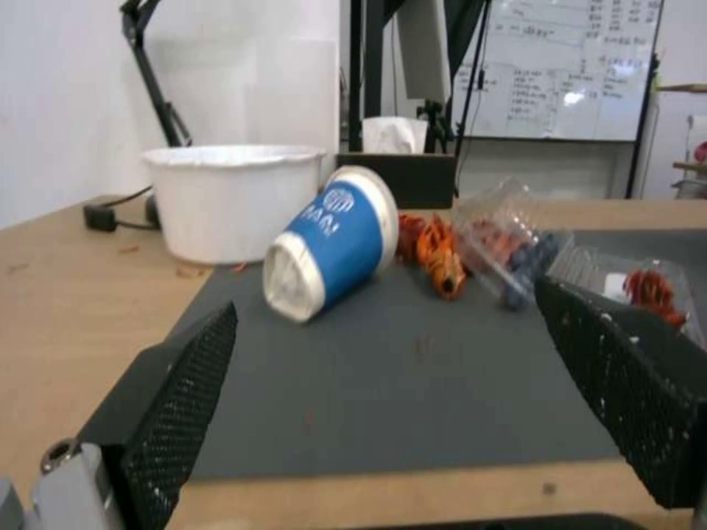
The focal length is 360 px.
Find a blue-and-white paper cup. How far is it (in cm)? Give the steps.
Location: (342, 240)
Opposite edges: (297, 216), (366, 278)
Size in pixels = √((366 - 297)² + (278 - 216)²) = 93 px
Actual size ≈ 8.0 cm
Depth = focal length · actual size / size in pixels = 360 · 8.0 / 93 = 31.0 cm
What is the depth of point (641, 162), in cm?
262.9
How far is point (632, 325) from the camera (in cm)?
8.5
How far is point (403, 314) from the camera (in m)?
0.318
